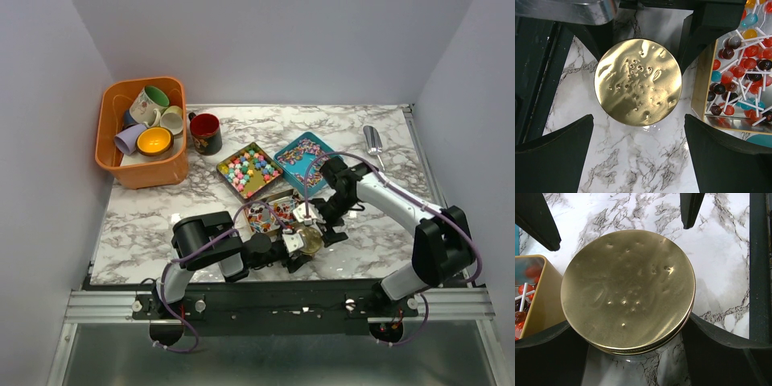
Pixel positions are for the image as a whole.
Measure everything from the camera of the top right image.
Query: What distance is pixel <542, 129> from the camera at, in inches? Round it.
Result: 9 in.
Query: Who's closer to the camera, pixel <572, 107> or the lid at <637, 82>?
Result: The lid at <637, 82>.
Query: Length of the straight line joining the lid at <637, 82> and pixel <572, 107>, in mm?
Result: 131 mm.
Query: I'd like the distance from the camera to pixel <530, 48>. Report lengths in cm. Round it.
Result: 21 cm.
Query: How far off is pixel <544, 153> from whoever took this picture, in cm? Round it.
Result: 8 cm.
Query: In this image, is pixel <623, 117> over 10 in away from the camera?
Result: No.
